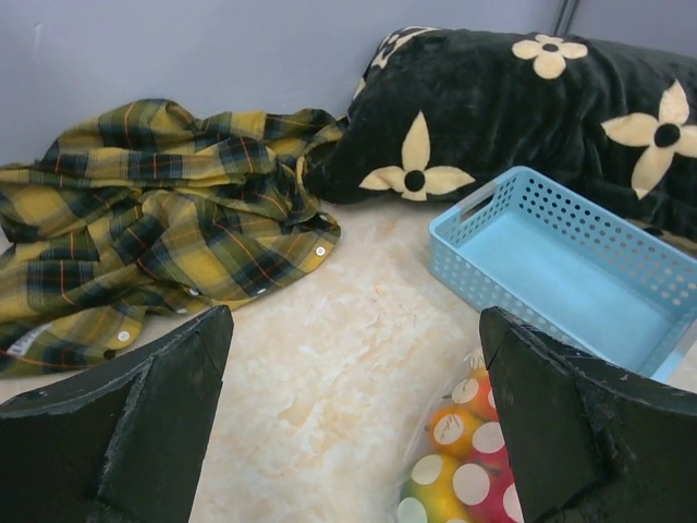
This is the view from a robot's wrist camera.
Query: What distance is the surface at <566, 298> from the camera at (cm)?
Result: ~56.4 cm
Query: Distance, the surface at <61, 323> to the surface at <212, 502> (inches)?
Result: ~11.2 in
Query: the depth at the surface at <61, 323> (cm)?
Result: ~50.3 cm
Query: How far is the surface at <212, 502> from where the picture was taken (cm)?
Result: ~40.7 cm
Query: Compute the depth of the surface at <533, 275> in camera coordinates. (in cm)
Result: ~59.1 cm
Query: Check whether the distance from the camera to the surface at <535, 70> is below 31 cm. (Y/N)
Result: N
